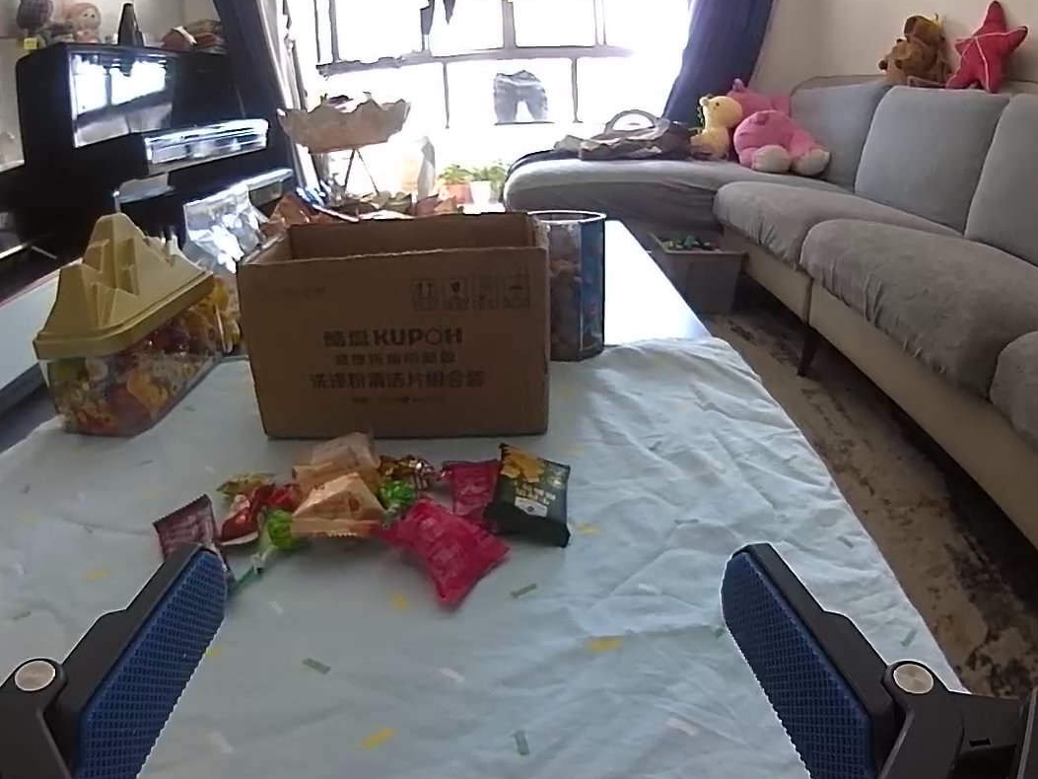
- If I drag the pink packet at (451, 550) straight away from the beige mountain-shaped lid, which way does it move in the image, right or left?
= right
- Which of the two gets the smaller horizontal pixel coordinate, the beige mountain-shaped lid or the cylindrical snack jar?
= the beige mountain-shaped lid
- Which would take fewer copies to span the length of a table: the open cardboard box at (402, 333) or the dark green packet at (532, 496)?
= the open cardboard box
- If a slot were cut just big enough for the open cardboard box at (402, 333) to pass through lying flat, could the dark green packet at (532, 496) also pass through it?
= yes
